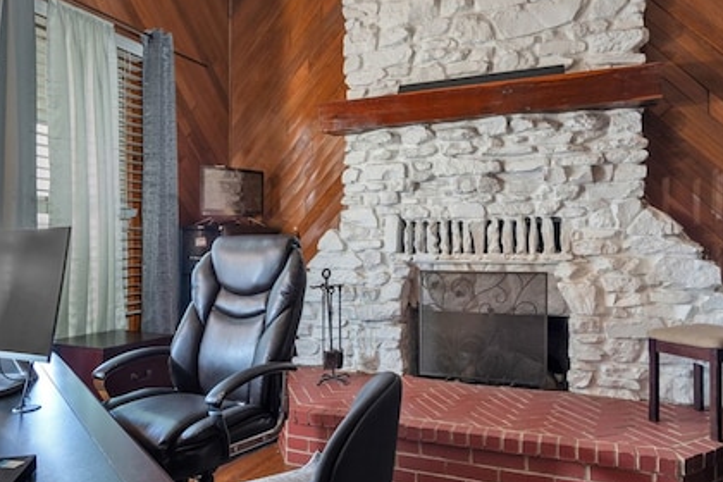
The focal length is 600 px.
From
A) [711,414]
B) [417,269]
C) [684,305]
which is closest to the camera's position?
[711,414]

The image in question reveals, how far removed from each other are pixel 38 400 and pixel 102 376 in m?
0.75

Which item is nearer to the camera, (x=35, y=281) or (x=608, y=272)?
(x=35, y=281)

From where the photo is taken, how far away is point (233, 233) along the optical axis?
4318 mm

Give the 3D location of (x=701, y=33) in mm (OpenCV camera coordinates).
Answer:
(1913, -1166, 3375)

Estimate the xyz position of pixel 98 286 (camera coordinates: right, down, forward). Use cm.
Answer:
(-153, 27, 351)

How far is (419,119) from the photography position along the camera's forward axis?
3716 mm

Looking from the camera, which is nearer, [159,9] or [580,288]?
[580,288]

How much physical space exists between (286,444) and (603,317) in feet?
6.25

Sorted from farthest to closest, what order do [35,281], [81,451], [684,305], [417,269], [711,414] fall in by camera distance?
[417,269]
[684,305]
[711,414]
[35,281]
[81,451]

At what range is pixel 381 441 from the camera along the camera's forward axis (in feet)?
3.91

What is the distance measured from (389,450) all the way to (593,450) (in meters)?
1.68

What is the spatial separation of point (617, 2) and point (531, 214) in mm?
1277

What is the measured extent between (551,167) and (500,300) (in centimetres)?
86

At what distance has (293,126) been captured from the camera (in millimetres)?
4587

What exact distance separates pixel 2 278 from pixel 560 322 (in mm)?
3015

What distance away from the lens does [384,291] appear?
13.0ft

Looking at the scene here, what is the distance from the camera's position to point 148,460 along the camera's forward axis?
1.14 metres

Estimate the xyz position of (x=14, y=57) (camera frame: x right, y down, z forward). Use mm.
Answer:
(-1660, -877, 2892)

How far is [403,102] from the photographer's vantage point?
3.73 m

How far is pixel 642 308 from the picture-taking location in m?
3.34

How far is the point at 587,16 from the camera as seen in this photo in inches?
136

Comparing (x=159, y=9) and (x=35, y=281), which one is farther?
(x=159, y=9)
